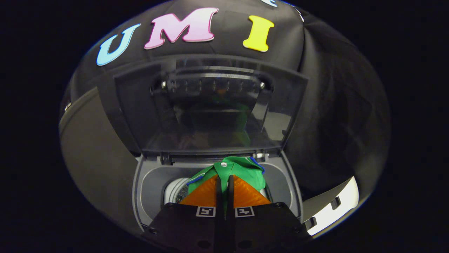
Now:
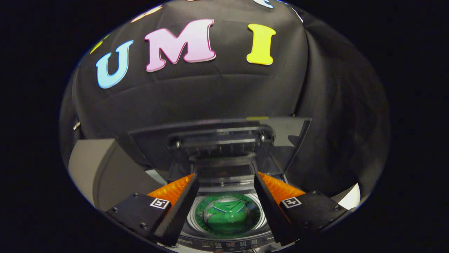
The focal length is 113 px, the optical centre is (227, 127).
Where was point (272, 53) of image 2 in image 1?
[268, 42]
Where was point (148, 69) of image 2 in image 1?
[146, 47]
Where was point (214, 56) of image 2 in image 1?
[212, 37]
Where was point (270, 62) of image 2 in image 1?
[266, 49]
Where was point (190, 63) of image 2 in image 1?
[188, 42]
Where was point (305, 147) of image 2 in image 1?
[295, 137]
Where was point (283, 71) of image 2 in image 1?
[277, 58]
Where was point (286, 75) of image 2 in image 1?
[280, 63]
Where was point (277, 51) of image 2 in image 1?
[274, 41]
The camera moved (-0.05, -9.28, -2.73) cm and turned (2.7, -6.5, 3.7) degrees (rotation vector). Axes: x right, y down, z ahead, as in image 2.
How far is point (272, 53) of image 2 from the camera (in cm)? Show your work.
Same point in image 1: (268, 42)
Lens distortion: too large to triangulate
Estimated depth ≈ 44.6 cm
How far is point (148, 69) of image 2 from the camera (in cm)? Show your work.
Same point in image 1: (146, 47)
Lens distortion: too large to triangulate
Estimated depth ≈ 38.9 cm
